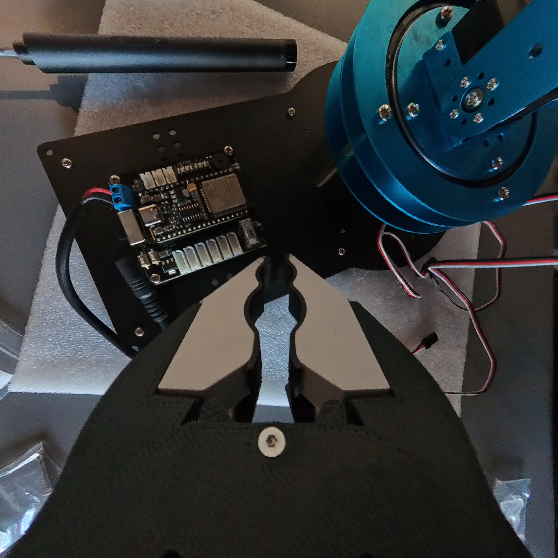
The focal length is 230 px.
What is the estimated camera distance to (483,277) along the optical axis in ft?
0.698

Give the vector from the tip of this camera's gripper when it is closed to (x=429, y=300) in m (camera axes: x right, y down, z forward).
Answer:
(0.125, 0.032, 0.042)

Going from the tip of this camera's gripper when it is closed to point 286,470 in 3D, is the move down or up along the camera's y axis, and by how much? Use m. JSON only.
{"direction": "down", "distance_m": 0.052}

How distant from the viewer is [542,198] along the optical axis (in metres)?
0.115

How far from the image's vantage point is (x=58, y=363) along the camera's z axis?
0.135m

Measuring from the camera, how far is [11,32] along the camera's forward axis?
138mm

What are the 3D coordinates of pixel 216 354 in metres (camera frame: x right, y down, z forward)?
(-0.020, 0.024, 0.074)

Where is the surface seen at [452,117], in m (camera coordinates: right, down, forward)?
(0.072, -0.067, 0.097)

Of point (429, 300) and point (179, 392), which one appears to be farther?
point (429, 300)

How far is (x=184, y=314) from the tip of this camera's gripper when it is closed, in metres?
0.077

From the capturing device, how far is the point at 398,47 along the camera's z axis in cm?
10.3

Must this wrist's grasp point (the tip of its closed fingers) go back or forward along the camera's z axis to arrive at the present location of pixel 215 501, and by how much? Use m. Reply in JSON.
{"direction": "back", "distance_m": 0.110}

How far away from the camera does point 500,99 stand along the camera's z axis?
82 mm

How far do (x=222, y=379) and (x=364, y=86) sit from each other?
124 millimetres

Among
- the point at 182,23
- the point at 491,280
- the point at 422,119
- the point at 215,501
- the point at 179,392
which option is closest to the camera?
the point at 215,501

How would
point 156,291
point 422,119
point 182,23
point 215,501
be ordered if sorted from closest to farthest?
point 215,501 → point 422,119 → point 156,291 → point 182,23

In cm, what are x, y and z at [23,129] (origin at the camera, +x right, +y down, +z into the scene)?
(-15.0, -8.8, 13.8)

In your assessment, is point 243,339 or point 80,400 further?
point 80,400

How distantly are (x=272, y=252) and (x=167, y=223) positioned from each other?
67 mm

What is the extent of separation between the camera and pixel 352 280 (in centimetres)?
17.9

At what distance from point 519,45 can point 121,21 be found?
0.691 feet

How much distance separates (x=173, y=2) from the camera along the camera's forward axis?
0.155m

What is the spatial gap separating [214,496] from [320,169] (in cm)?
17.8

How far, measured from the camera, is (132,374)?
6.8 centimetres

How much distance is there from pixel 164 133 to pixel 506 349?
1.078 ft

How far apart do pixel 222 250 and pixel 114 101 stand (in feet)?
0.395

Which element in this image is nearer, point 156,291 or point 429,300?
point 156,291
